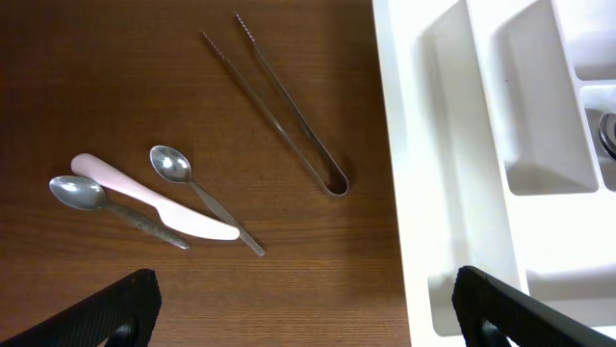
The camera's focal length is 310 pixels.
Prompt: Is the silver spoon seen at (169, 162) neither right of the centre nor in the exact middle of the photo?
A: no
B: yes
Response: B

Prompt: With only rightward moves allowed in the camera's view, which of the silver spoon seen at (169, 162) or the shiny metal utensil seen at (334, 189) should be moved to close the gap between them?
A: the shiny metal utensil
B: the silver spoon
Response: B

